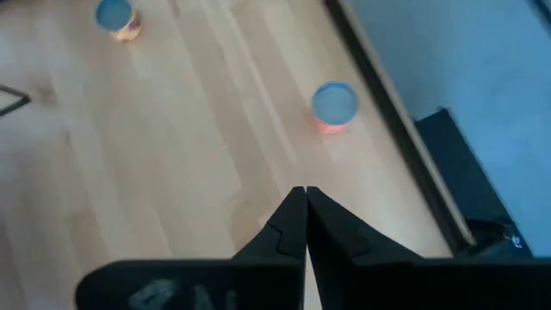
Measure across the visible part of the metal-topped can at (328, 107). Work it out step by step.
Physical size ≈ 6.1 cm
Edge pixels: (312, 107), (357, 107)
Apparent size = 357 - 312 = 45 px
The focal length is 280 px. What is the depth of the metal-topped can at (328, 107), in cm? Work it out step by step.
Depth = focal length · physical size / apparent size = 280 · 6.1 / 45 = 38.0 cm
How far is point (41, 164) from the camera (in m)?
0.456
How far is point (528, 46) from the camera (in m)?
1.312
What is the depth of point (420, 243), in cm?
40.2
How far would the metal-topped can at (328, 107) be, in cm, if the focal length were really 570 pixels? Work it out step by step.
Depth = focal length · physical size / apparent size = 570 · 6.1 / 45 = 77.3 cm
